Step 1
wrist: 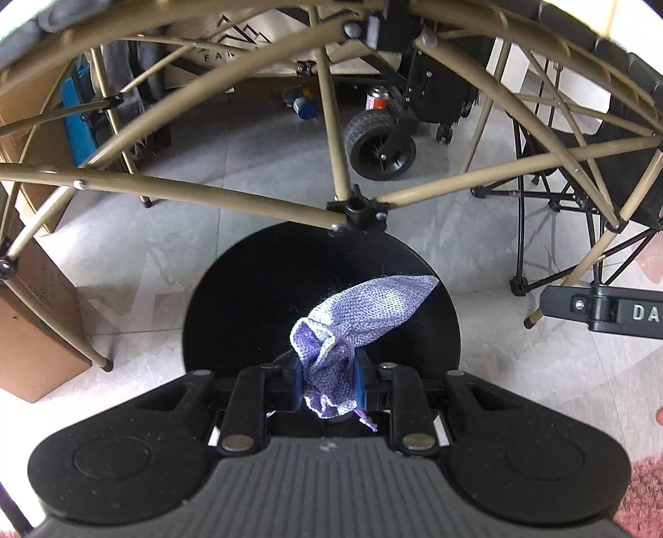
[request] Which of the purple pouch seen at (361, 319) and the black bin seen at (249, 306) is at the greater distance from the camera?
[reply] The black bin.
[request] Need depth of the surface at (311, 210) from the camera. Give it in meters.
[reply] 0.224 meters.
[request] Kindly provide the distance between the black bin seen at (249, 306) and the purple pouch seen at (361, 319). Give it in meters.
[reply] 0.183 meters.
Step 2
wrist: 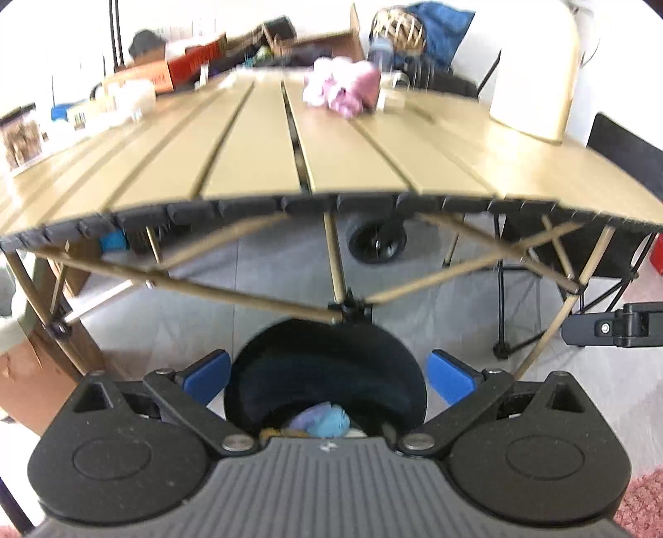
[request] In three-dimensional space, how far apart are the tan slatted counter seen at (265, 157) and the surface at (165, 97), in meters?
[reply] 0.564 meters.
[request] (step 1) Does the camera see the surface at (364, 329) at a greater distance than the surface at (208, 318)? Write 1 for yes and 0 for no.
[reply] 0
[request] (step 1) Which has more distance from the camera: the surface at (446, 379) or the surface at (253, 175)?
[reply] The surface at (253, 175).
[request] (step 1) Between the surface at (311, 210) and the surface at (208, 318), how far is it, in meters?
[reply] 0.126 meters.
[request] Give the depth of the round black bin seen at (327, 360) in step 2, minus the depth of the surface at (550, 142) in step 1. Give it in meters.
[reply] 0.264 meters.
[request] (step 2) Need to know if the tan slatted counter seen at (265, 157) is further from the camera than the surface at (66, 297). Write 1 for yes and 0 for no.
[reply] 0
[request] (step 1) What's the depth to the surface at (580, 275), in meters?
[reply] 0.389 meters.
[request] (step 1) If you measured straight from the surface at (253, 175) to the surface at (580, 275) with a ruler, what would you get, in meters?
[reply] 0.755 meters.
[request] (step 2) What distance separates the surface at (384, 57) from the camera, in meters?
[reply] 0.663 meters.
